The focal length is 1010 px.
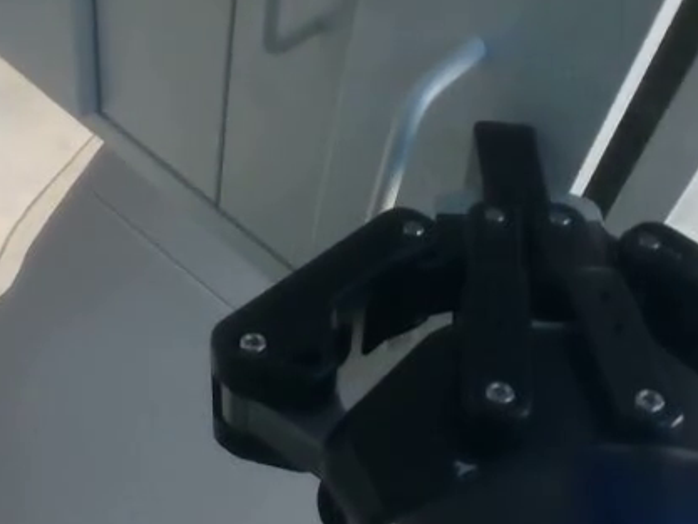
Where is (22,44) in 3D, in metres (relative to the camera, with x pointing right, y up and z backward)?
(-0.150, 0.100, -0.481)

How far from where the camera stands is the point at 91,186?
1.378m

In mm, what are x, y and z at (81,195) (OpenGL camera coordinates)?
(-357, 89, -1375)

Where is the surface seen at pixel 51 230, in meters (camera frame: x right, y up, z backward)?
(-0.392, 0.041, -1.356)

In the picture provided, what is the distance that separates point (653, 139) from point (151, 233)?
44.20 inches

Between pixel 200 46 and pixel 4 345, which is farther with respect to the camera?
pixel 4 345

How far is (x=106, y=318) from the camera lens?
4.282 ft

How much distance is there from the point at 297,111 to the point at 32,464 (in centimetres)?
98.4

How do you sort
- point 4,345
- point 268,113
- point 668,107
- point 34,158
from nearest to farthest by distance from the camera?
point 668,107 → point 268,113 → point 34,158 → point 4,345

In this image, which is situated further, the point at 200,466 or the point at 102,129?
the point at 200,466

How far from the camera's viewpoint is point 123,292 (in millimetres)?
1317

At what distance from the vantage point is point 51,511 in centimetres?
121.4

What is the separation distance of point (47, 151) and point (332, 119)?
0.312 m

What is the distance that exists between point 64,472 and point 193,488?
159 mm

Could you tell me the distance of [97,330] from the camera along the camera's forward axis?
51.19 inches

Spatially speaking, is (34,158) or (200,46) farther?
(34,158)

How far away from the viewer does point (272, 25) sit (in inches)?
14.20

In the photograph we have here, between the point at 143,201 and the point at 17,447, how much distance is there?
35.4cm

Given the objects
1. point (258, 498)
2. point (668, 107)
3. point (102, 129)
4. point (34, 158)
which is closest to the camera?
point (668, 107)

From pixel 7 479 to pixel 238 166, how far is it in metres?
0.939

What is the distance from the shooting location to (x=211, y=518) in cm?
120.1

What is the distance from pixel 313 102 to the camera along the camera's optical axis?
36.7 centimetres

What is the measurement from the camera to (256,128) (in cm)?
40.0
